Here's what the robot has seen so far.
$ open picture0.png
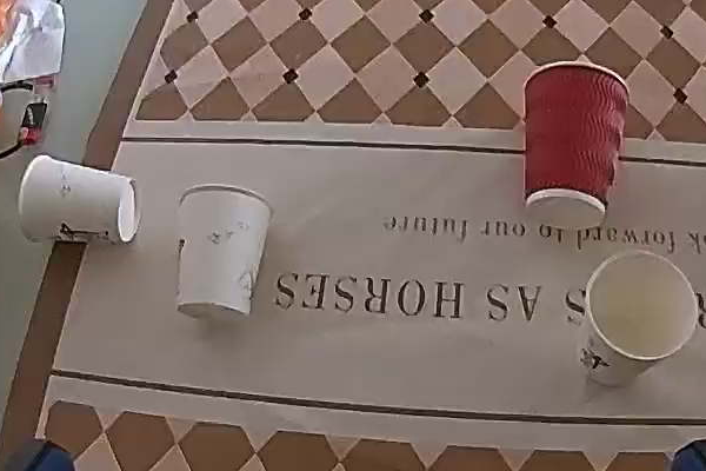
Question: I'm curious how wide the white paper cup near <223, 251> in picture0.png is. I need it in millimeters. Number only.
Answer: 62

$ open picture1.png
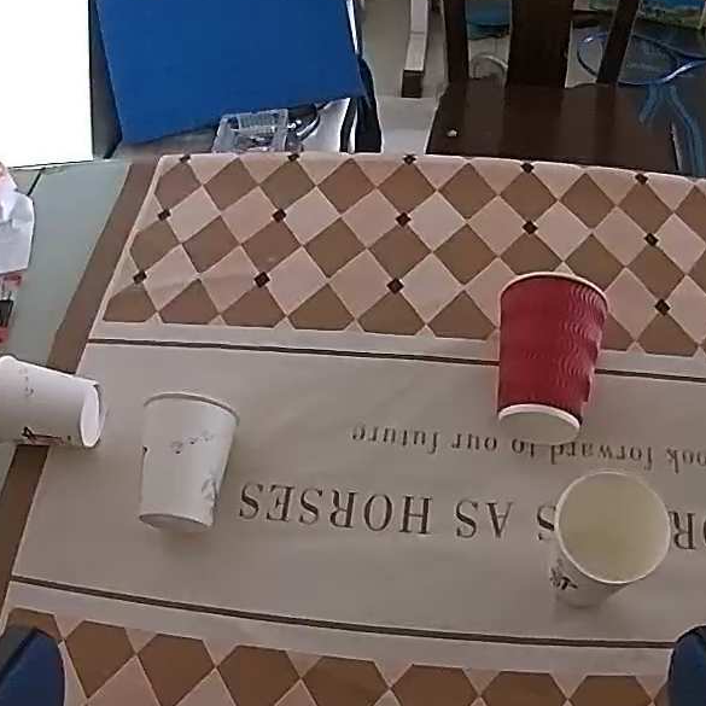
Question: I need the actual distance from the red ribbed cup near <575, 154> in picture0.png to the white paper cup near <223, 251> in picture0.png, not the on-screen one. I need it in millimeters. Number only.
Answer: 268

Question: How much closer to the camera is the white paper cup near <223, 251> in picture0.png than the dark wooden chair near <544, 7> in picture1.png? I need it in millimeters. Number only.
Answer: 677

